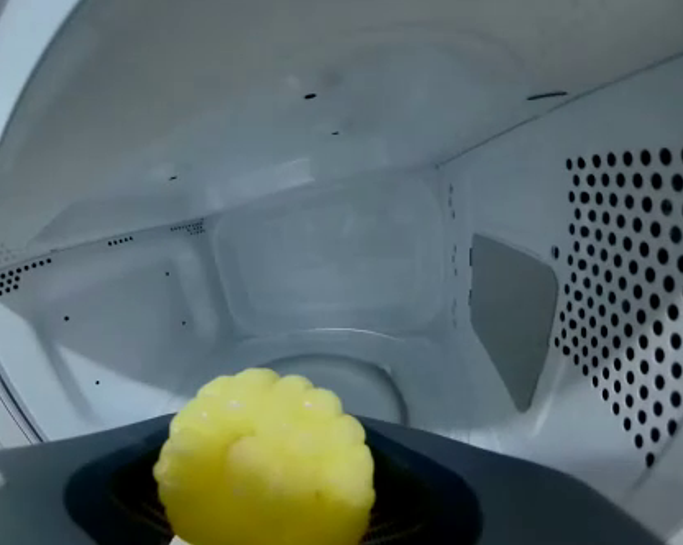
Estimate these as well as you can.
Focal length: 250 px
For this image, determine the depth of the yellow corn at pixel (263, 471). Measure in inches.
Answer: 2.1 inches
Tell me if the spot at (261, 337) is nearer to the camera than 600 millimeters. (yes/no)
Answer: yes
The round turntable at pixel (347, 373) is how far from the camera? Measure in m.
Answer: 0.232 meters
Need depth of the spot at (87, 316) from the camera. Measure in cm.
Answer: 14.1 centimeters
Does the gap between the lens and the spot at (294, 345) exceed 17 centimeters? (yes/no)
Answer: yes
